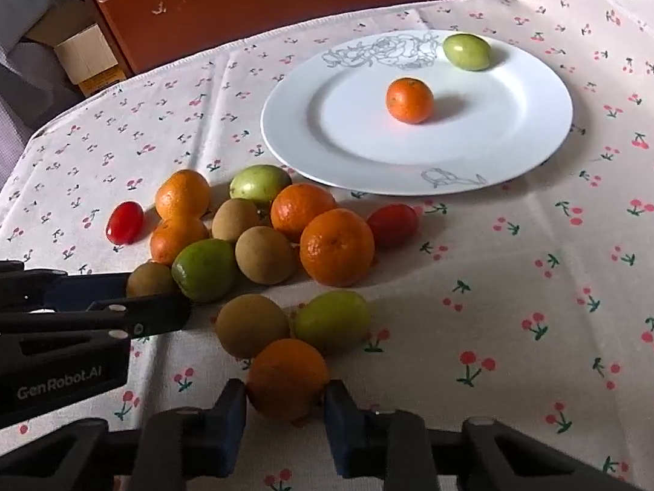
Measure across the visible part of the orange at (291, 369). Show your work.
Physical size ≈ 2.8 cm
Opposite edges: (265, 416), (306, 343)
Size in the image = √((306 - 265)² + (416 - 343)²) = 84 px
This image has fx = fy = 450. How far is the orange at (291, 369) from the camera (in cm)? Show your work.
Distance from the camera = focal length · physical size / size in the image = 450 · 2.8 / 84 = 15.0 cm
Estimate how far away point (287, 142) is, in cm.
26.6
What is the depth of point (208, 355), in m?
0.205
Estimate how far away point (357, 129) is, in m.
0.272
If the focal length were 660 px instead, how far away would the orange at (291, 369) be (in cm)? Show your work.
Distance from the camera = focal length · physical size / size in the image = 660 · 2.8 / 84 = 22.0 cm
